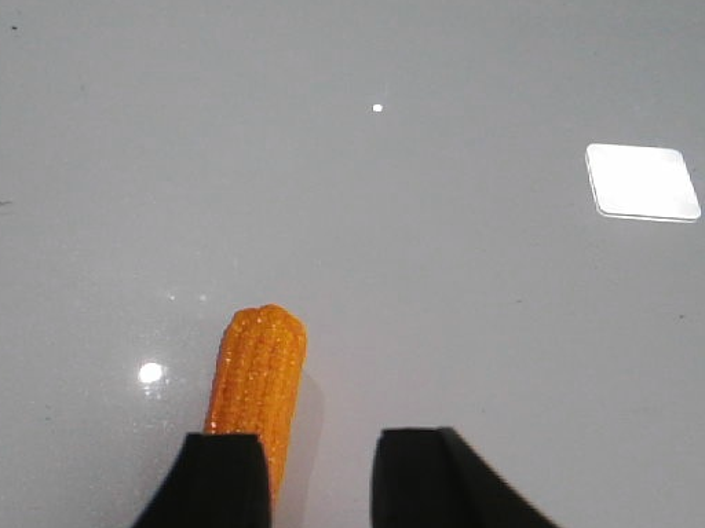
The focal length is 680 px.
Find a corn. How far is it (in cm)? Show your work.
Pixel: (262, 351)
Edge pixels: (212, 392), (293, 407)
Apparent size = √((293 - 212)² + (407 - 392)²) = 82 px
Physical size ≈ 4.2 cm
Distance from the camera = focal length × physical size / apparent size = 680 × 4.2 / 82 = 34.8 cm
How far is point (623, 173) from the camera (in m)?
0.501
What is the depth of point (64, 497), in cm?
34.6
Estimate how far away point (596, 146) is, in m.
0.519
